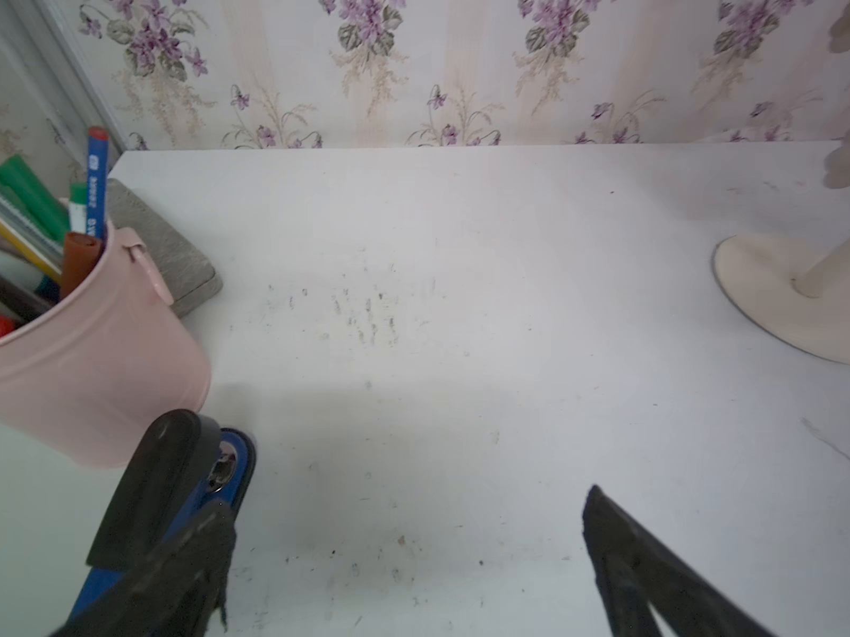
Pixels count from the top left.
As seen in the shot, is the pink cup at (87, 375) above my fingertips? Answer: yes
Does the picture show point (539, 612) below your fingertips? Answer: yes
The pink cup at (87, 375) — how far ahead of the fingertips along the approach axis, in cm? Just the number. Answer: 6.7
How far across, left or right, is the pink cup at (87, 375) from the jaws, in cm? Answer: 14.2 to the left
